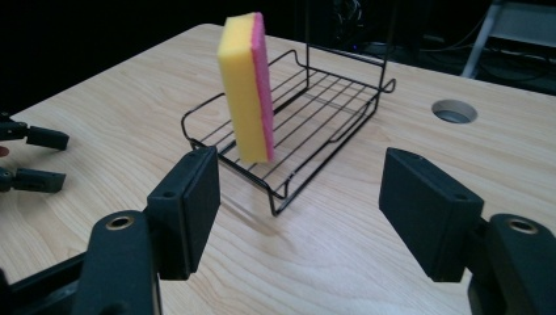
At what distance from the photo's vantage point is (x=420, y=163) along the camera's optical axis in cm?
8.7

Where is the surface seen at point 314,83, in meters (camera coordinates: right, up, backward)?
(0.054, 0.109, -0.420)

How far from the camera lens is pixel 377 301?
20.4 cm

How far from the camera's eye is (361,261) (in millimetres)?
225

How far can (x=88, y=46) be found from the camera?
61.1 centimetres

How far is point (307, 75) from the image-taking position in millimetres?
395

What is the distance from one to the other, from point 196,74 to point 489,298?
48.7cm

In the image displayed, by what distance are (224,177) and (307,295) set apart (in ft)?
0.479

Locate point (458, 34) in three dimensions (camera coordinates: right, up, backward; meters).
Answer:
(1.093, 0.741, -1.710)

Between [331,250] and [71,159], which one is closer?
[331,250]

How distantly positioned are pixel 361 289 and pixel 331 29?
1.603 metres

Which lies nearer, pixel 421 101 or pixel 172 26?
pixel 421 101

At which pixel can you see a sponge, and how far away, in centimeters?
(243, 84), 20.4 centimeters

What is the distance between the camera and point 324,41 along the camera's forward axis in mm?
1576

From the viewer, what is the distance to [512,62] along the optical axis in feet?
5.440

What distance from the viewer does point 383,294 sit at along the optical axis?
0.207 meters

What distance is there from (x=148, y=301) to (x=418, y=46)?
1.679 m

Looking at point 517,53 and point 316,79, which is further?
point 517,53

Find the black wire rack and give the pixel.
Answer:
[308,124]
